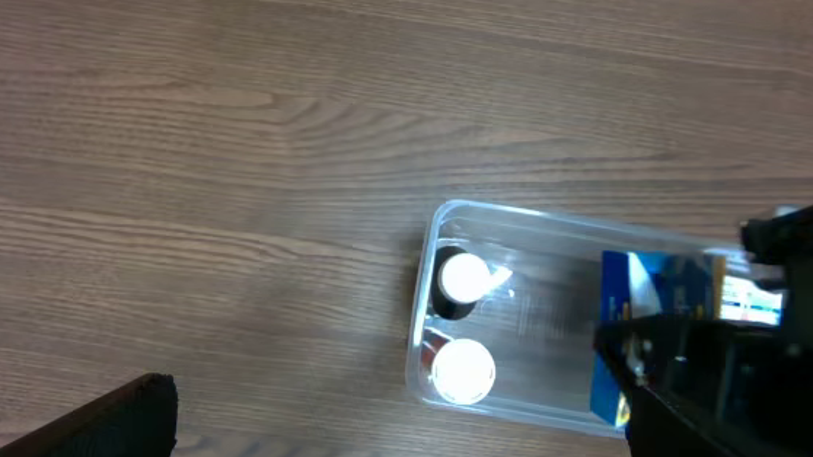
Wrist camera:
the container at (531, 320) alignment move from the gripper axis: right: 11 cm, then down: 17 cm
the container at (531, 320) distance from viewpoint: 40 cm
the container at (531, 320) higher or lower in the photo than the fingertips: higher
